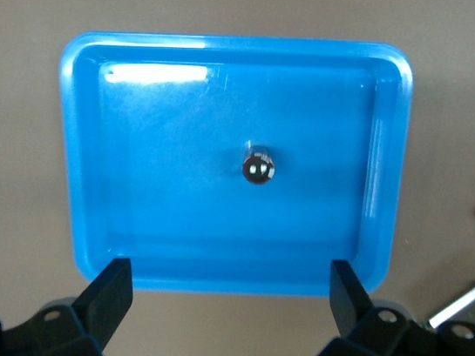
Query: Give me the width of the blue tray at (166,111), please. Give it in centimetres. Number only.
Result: 33.3
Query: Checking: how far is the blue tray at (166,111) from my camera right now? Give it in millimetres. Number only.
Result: 349
